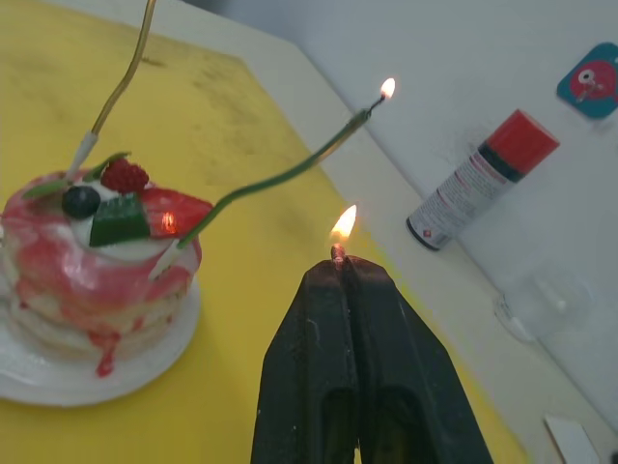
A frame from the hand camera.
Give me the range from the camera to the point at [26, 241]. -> roughly 14.5 centimeters
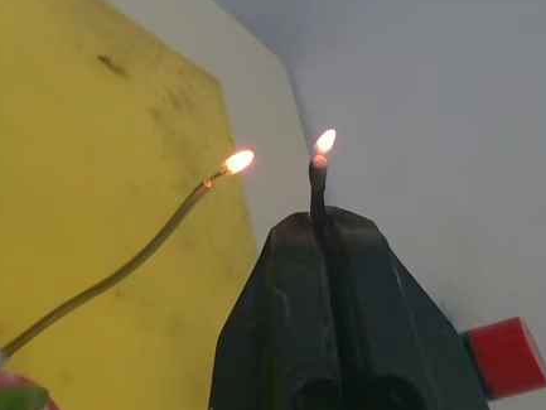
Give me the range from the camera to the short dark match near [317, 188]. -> roughly 9.9 centimeters
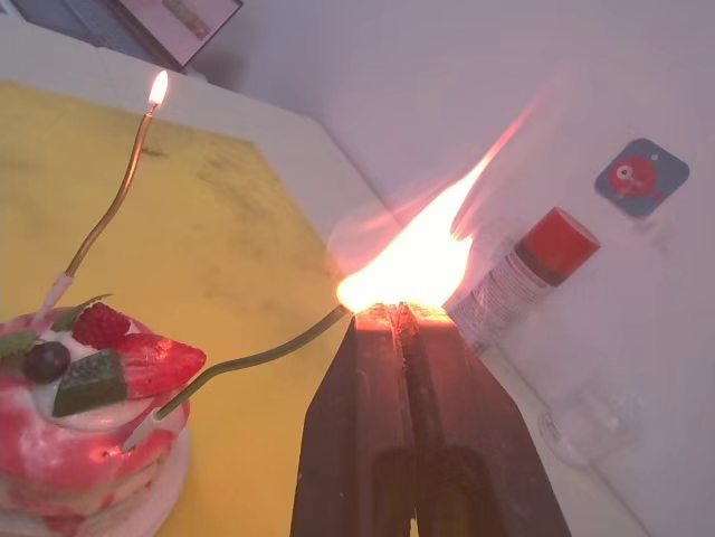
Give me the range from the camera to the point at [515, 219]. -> roughly 58.1 centimeters
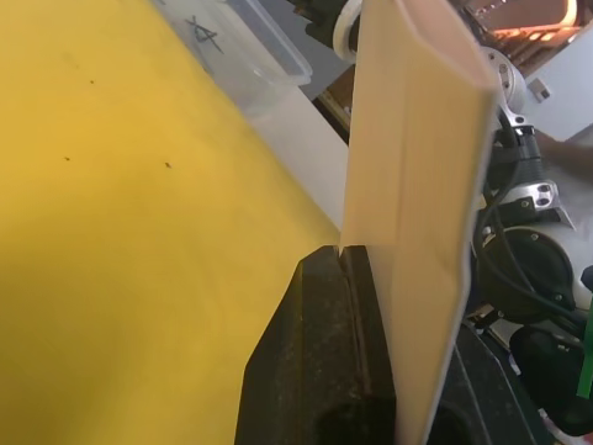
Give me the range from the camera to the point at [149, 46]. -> roughly 37.5 centimeters
